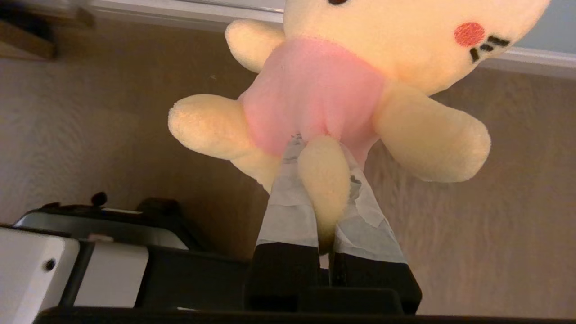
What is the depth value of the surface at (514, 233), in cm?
65.9 cm

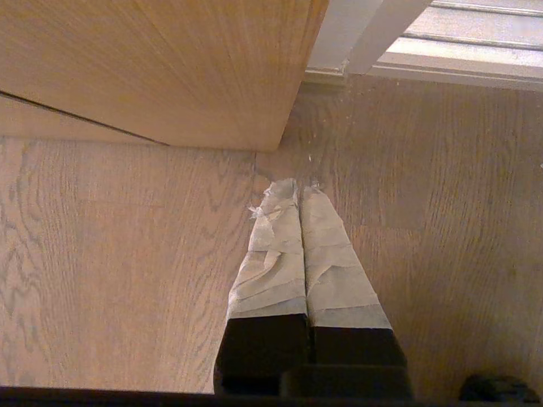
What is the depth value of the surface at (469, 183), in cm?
55.0 cm

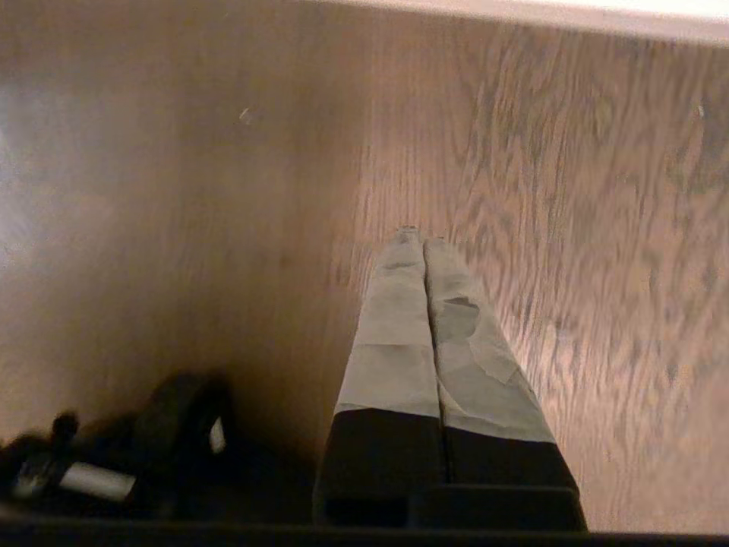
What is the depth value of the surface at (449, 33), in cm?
40.7 cm

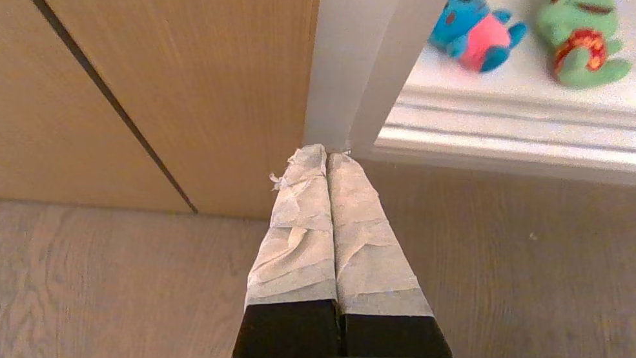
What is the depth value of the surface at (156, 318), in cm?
61.6 cm

